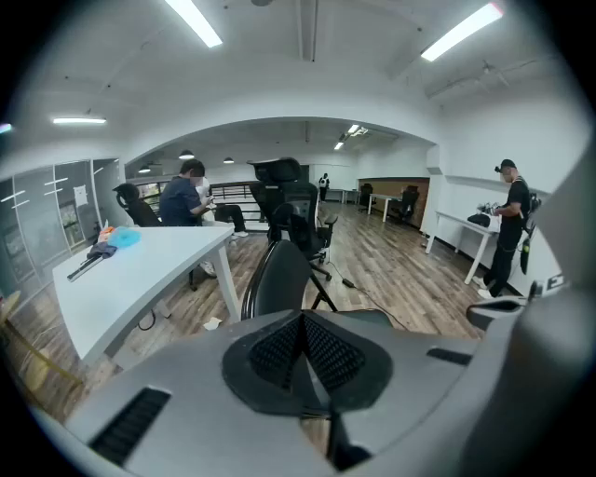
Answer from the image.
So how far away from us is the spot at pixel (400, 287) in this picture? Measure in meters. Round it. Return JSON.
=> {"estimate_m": 1.3}
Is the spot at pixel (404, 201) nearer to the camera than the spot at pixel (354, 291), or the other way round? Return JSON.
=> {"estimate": "spot at pixel (354, 291)"}
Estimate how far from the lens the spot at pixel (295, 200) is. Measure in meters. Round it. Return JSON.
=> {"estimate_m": 0.9}
